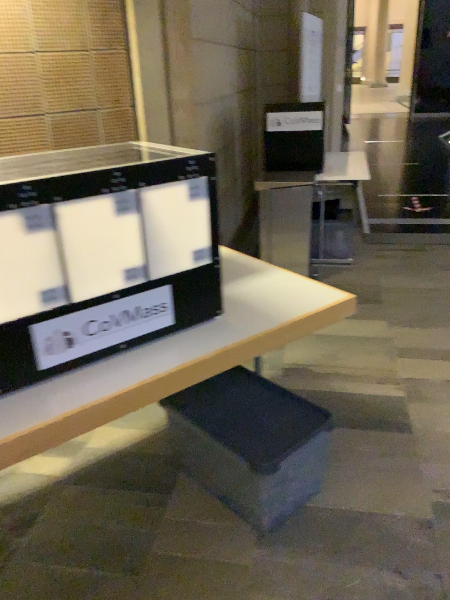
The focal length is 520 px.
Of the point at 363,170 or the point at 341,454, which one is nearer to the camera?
the point at 341,454

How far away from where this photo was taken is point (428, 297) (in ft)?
11.3

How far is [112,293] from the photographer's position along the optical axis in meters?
1.40

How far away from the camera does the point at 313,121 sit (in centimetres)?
388

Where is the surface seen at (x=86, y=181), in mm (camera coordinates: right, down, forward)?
(-340, -289, 1259)

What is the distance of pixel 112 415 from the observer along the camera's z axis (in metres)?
1.34

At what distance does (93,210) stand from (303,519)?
50.9 inches

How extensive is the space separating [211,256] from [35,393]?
63cm

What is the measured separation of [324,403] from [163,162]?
153 cm

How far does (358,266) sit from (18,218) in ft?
10.8

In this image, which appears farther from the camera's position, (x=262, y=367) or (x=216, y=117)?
(x=216, y=117)

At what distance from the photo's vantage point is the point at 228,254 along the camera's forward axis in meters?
2.16

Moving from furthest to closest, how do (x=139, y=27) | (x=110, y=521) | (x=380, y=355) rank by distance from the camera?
(x=380, y=355) → (x=139, y=27) → (x=110, y=521)

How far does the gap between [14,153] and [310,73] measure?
3.52 m

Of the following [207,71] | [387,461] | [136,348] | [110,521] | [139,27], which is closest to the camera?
[136,348]

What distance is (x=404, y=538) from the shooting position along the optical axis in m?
1.74

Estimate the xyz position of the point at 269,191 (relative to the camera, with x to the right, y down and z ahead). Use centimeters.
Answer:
(31, -76, 362)

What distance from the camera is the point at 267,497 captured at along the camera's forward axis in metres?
1.76

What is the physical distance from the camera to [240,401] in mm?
1943

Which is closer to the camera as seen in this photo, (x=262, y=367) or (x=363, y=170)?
(x=262, y=367)

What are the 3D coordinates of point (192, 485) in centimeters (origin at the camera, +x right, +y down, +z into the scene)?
(-13, 72, 200)

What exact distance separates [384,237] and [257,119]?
165cm

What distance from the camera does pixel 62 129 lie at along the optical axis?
91.6 inches
